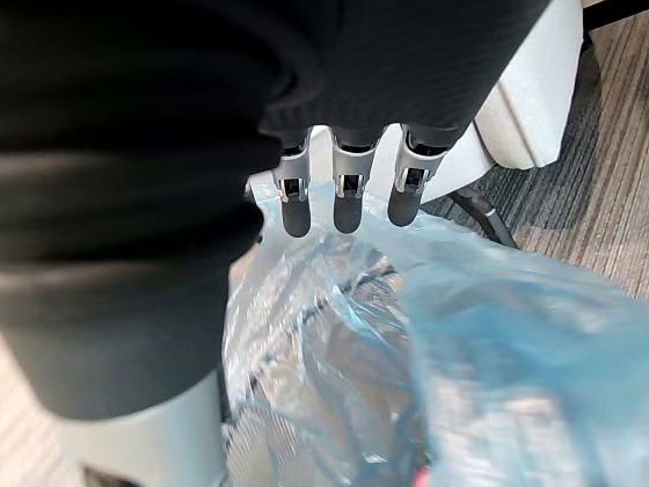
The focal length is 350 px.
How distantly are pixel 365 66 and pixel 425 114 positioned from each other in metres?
0.021

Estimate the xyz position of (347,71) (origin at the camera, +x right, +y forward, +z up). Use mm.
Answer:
(4, 62, 30)

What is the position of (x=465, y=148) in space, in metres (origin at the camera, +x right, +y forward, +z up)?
(0.168, 0.416, 0.113)

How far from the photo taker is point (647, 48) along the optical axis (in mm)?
590

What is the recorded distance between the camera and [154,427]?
0.066 meters

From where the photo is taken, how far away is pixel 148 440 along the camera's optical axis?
0.065 meters

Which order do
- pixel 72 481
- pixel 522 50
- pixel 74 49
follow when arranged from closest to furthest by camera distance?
1. pixel 74 49
2. pixel 522 50
3. pixel 72 481

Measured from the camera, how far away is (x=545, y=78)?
422 millimetres

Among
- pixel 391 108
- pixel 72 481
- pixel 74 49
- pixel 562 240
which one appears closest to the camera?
pixel 74 49

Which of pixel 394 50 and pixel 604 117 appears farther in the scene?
pixel 604 117

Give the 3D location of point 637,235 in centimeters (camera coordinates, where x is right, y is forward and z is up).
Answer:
(37.5, 41.2, 0.9)

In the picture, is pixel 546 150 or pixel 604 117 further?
pixel 604 117

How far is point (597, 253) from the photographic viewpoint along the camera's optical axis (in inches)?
16.90

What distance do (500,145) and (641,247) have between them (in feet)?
0.687

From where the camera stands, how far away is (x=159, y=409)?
6.6 centimetres

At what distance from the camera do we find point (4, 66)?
4.1cm

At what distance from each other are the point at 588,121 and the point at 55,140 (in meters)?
0.727

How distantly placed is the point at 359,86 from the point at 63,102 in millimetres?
46

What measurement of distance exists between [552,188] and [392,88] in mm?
572

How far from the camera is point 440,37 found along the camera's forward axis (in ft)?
0.190

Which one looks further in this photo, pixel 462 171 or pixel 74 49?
pixel 462 171

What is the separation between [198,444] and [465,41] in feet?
0.296

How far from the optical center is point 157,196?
52mm
